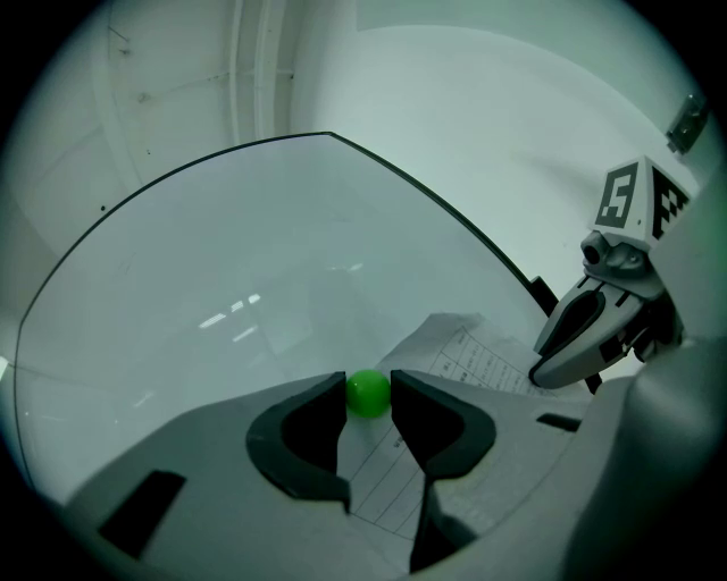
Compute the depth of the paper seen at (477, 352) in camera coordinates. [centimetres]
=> Looks like 13 centimetres.
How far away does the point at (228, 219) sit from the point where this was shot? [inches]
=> About 6 inches from the camera.
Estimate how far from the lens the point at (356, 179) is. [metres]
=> The depth is 0.24 metres.
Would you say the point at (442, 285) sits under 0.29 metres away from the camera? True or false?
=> true
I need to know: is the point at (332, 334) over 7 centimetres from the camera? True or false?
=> true
